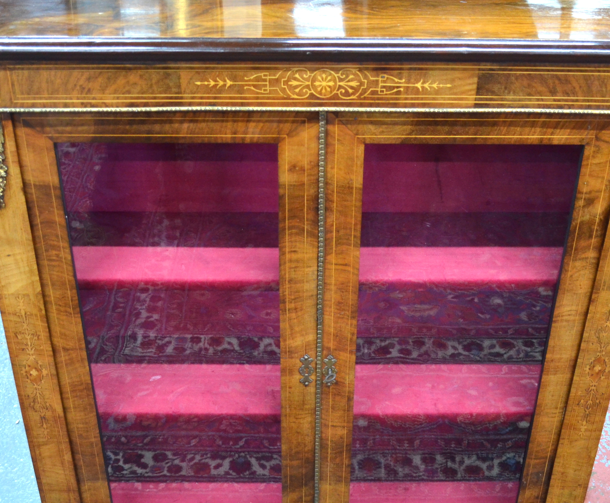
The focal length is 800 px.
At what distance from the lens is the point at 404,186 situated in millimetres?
1510

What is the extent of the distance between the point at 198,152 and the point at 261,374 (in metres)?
0.52

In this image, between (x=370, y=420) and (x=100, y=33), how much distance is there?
970mm

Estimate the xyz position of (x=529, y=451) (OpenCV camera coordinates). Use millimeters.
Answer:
(504, 449, 1765)

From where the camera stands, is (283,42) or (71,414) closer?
(283,42)

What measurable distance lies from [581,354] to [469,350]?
232 mm

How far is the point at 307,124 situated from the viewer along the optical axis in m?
1.42

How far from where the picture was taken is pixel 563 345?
1.64 meters

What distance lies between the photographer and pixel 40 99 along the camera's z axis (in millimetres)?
1381

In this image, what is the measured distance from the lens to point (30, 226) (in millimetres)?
1511

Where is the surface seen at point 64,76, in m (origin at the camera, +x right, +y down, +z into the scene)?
(-0.41, -0.30, 1.37)

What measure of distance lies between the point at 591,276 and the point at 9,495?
1.64 m

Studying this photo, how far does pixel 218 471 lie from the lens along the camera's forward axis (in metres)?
1.85

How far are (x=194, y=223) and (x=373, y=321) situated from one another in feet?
1.36

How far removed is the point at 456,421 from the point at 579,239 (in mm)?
514

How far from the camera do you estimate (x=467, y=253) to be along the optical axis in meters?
1.61

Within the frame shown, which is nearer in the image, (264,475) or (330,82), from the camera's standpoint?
(330,82)

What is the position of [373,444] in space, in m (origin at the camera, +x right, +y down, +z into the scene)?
(0.15, 0.44, 1.79)

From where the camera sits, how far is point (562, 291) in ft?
5.21

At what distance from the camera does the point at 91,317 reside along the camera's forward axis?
1629mm
